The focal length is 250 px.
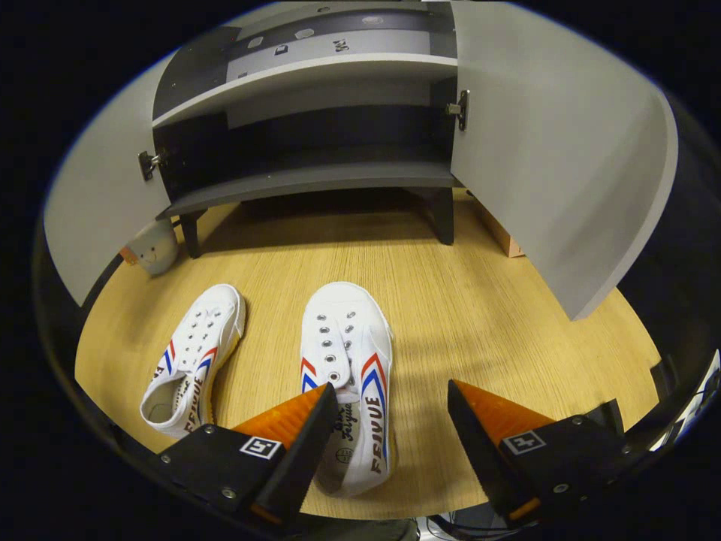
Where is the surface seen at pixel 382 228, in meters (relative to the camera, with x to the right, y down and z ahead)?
(0.038, -0.085, 0.414)

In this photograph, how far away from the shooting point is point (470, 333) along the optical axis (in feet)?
0.80

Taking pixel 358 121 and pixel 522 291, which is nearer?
pixel 522 291

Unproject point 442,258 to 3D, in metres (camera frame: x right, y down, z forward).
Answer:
(0.125, -0.022, 0.348)

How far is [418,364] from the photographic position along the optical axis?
223 mm

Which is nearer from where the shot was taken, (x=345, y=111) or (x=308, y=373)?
(x=308, y=373)

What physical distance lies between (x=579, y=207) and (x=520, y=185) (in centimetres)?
6.7

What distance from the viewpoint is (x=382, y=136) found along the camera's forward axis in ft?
1.56

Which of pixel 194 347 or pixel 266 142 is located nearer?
pixel 194 347

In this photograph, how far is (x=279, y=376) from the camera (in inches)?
8.67

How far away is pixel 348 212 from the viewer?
464 mm

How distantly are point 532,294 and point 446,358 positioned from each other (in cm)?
17.8

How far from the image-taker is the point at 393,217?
0.44 m

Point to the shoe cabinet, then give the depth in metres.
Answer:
(311, 176), 0.316 metres

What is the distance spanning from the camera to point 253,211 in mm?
519

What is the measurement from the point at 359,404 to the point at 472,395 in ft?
0.32

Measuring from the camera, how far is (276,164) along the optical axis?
0.39 meters

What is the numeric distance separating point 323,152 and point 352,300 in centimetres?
36.6
